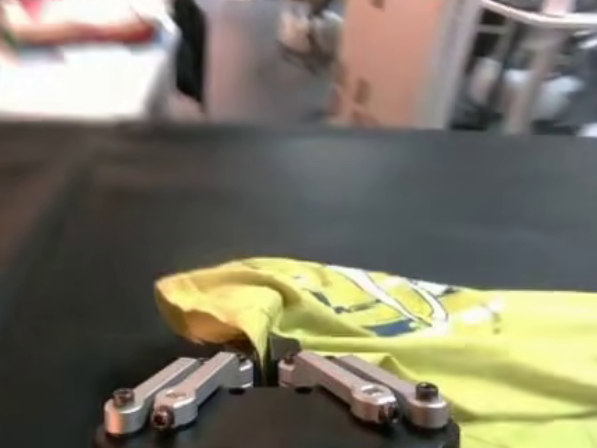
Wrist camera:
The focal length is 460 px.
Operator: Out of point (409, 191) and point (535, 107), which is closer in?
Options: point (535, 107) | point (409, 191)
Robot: point (409, 191)
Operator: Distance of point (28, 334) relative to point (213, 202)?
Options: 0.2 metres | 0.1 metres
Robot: 0.2 metres
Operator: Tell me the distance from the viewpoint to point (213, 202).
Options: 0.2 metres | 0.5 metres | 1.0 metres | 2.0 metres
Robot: 0.5 metres
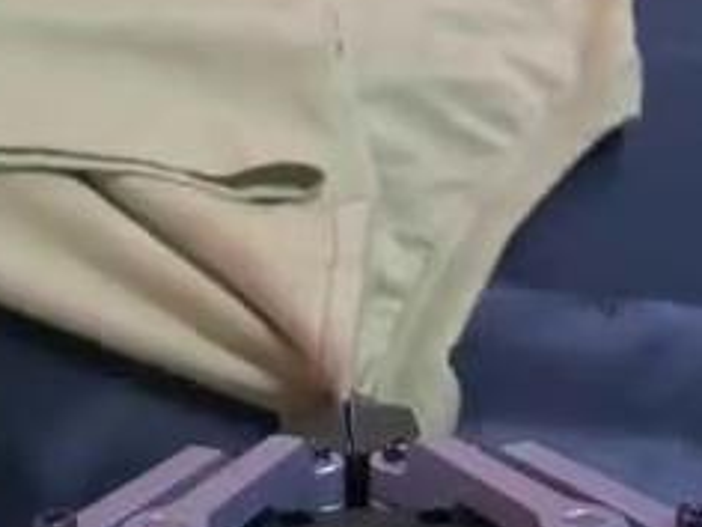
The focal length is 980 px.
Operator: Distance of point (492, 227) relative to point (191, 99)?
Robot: 0.1 metres.
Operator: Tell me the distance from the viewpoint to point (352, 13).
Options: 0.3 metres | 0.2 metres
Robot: 0.3 metres
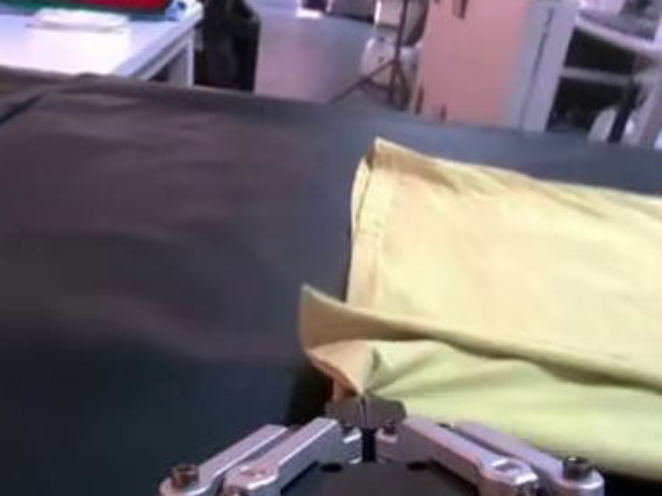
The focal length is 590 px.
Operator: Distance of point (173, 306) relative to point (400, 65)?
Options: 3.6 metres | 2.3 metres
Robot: 3.6 metres
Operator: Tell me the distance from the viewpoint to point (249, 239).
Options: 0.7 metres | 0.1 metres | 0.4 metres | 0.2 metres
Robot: 0.4 metres
